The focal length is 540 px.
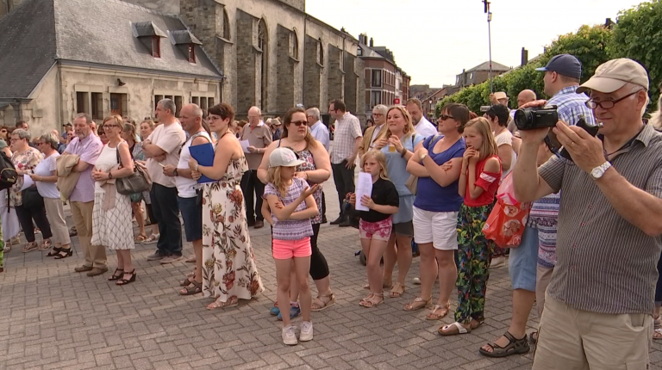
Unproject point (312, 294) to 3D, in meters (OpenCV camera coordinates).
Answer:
(-0.22, 1.28, 6.28)

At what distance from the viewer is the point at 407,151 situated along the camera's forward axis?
5.91 metres

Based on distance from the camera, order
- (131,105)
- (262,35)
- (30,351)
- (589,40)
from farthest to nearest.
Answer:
(262,35) > (589,40) > (131,105) > (30,351)

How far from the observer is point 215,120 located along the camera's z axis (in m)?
5.97

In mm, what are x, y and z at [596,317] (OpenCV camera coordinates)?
(1190, 592, 2410)

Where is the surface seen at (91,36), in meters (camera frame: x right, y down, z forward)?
(-10.93, -6.80, 24.61)

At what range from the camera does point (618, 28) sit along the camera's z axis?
69.7ft

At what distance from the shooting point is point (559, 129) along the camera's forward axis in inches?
87.1

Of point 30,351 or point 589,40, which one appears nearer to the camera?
point 30,351

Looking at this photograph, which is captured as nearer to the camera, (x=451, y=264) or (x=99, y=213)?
(x=451, y=264)

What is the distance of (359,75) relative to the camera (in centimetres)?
6284

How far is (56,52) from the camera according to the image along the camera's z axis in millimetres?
22125

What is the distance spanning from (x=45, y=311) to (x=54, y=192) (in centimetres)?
319

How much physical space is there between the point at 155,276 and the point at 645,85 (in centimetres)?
640

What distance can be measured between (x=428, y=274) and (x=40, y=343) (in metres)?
3.78

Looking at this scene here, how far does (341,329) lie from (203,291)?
1800 millimetres

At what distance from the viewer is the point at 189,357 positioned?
4.59m

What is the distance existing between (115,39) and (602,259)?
91.0 ft

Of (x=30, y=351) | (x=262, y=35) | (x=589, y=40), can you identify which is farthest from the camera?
(x=262, y=35)

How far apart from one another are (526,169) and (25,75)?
931 inches

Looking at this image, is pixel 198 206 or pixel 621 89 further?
pixel 198 206

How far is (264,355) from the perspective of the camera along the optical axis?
4598mm

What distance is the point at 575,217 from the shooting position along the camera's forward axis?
249cm
